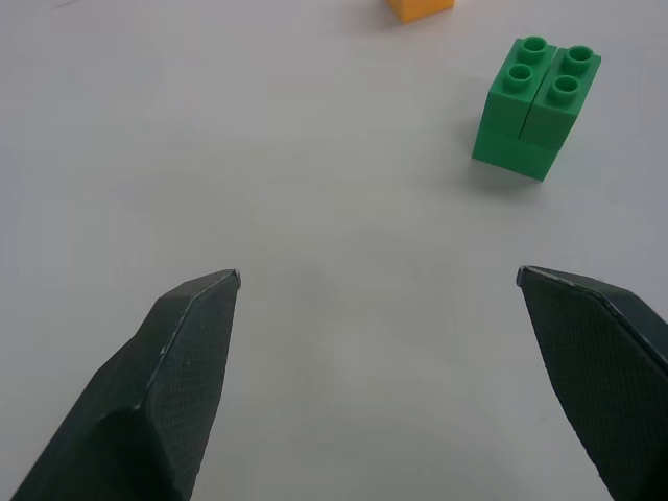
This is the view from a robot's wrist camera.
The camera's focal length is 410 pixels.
<question>Along the viewing direction, how far away is the spot at pixel (x=203, y=410)?</question>
<answer>approx. 7.4 cm</answer>
<question>For this image, is the spot at pixel (x=196, y=454) less than 4 cm away from the camera? Write 1 for yes and 0 for no.</question>
<answer>0</answer>
<question>Measure the straight-line distance from the spot at pixel (x=196, y=454) to the spot at pixel (x=179, y=302).</question>
<answer>approx. 2.6 cm</answer>
<question>I want to know how far the spot at pixel (x=593, y=415) is from the spot at pixel (x=600, y=434).</question>
<answer>approx. 0.3 cm</answer>
<question>If I'm looking through this camera, how far away is the spot at pixel (x=179, y=302)?</question>
<answer>approx. 7.3 cm</answer>
<question>Please compute the straight-line distance between the spot at pixel (x=660, y=321) and the spot at pixel (x=203, y=410).</question>
<answer>approx. 7.9 cm</answer>
<question>I'd like the distance from the camera to the spot at pixel (x=660, y=321).</question>
<answer>approx. 6.7 cm</answer>
